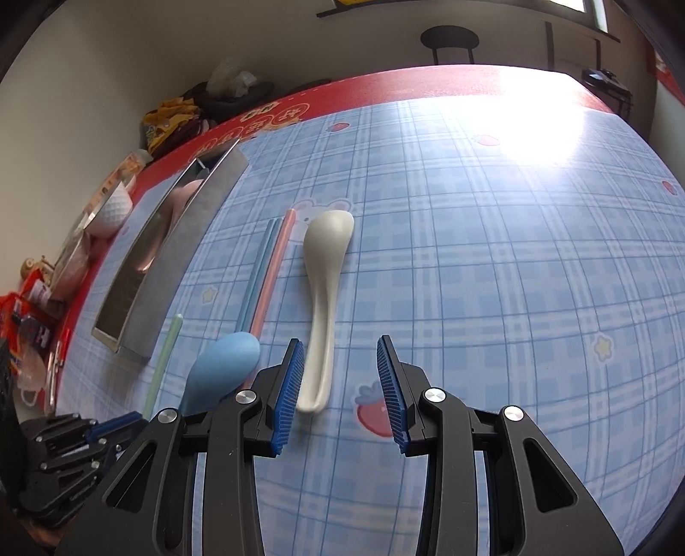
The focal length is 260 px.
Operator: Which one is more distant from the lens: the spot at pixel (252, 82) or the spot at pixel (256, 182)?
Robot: the spot at pixel (252, 82)
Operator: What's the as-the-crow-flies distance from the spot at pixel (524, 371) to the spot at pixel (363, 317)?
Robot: 96mm
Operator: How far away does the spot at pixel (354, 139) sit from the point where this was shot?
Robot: 263mm
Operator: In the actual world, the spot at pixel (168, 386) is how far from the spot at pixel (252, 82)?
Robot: 1124mm
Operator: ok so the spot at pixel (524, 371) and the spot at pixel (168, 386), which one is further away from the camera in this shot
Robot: the spot at pixel (168, 386)
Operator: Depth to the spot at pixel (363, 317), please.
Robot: 151mm
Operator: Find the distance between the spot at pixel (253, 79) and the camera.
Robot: 794mm
